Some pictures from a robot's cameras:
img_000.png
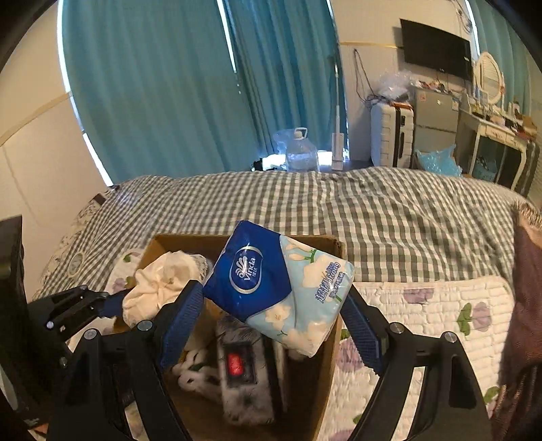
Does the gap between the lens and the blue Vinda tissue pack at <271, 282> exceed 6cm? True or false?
True

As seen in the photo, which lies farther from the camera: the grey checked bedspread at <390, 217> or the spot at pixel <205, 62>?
The spot at pixel <205, 62>

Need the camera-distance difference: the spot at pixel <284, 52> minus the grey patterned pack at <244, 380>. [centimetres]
123.8cm

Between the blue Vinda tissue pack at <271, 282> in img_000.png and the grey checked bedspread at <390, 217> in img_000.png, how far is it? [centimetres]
26.7cm

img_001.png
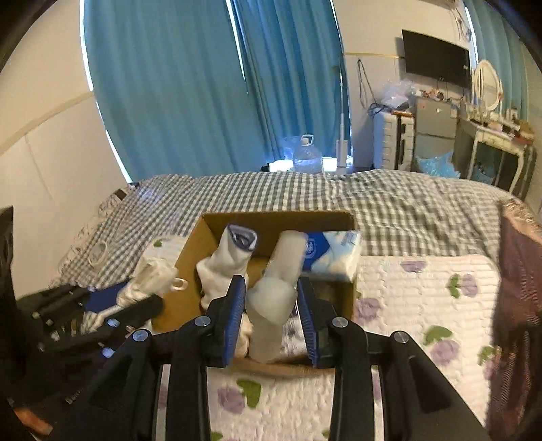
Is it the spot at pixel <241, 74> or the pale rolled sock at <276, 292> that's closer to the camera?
The pale rolled sock at <276, 292>

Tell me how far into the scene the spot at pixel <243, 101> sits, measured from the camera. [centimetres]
162.6cm

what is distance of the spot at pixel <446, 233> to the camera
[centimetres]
29.0cm

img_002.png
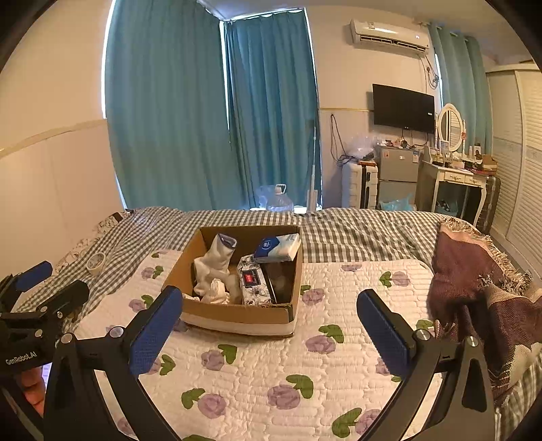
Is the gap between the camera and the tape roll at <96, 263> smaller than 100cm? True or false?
True

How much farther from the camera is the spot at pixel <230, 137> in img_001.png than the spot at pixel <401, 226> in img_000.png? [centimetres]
120.4cm

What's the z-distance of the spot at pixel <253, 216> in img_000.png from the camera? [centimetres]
37.2cm

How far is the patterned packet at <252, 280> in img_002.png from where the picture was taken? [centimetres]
33.0cm

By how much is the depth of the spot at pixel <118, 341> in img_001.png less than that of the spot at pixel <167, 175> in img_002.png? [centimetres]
112.0cm

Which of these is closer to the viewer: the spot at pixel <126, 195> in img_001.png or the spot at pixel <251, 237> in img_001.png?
The spot at pixel <251, 237> in img_001.png

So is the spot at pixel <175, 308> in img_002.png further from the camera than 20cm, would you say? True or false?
False

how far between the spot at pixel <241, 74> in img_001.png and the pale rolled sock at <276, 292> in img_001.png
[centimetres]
206.0cm

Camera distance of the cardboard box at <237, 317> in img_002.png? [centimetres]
28.7cm

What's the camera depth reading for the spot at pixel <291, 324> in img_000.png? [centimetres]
9.3cm

